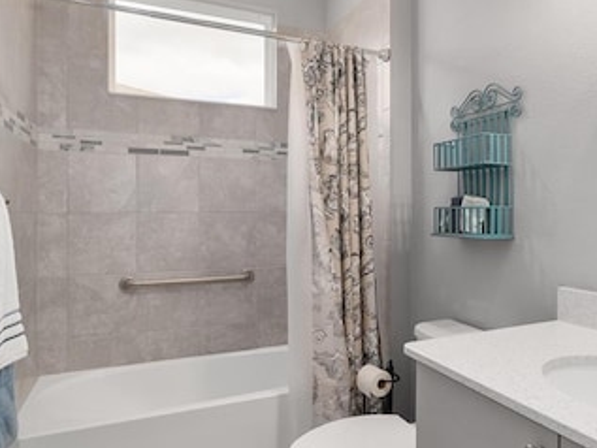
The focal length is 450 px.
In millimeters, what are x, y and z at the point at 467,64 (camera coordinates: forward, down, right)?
(1745, -648, 701)

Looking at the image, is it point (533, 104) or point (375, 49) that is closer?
point (533, 104)

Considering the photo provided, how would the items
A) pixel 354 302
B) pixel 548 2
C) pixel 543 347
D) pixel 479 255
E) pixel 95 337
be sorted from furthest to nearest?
pixel 95 337
pixel 354 302
pixel 479 255
pixel 548 2
pixel 543 347

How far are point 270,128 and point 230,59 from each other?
19.3 inches

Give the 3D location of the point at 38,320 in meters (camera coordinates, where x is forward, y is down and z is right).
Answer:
(2.44, 0.47, -1.24)

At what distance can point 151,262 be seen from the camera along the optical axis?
2.65 meters

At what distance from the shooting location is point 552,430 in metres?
0.73

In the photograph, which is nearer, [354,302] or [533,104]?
[533,104]

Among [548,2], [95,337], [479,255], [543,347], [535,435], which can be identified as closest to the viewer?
[535,435]

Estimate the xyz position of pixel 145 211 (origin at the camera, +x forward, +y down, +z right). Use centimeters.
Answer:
(264, -7, -81)

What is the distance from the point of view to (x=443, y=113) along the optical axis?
6.27ft

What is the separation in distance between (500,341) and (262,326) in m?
1.88

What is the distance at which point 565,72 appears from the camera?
1.29m

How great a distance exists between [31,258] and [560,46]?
2.42 metres

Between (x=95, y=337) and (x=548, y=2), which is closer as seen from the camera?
(x=548, y=2)

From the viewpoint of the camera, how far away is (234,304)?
279 centimetres

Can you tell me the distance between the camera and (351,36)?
2512 millimetres

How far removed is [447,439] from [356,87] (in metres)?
1.57

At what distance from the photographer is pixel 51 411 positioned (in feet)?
7.45

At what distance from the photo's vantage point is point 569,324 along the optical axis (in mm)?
1249

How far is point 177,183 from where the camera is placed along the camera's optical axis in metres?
2.68

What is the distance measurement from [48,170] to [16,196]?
46cm

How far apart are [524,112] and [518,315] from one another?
714 millimetres
